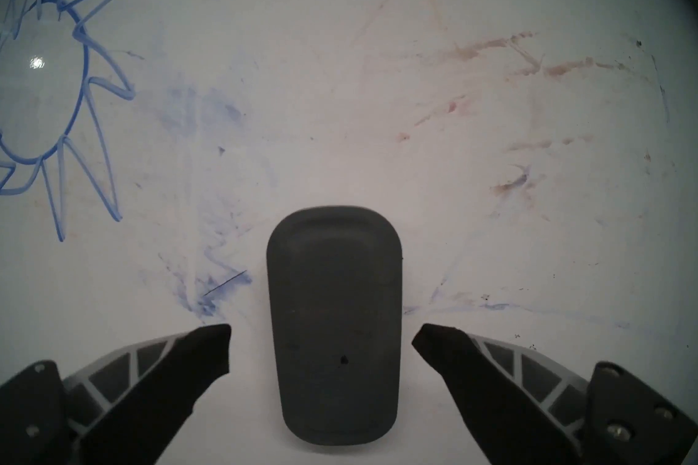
Query: What's the camera's distance to the eraser in inches? A rough figure will do.
Result: 5
Query: Test: the eraser width greater than 5 inches?
Result: No
